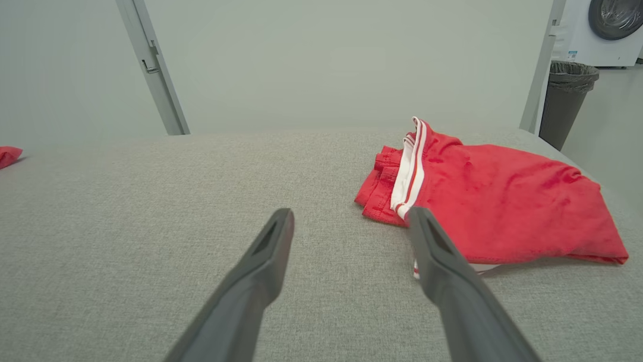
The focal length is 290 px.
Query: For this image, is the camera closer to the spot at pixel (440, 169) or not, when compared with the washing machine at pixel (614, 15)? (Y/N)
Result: Y
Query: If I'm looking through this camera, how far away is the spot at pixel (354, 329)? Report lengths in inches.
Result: 7.9 inches
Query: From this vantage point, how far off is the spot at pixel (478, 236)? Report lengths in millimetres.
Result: 216 millimetres
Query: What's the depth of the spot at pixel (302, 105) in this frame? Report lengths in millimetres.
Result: 796 millimetres
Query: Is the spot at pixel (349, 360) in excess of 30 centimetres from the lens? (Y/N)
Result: N
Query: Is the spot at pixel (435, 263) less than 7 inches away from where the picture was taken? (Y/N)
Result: Y
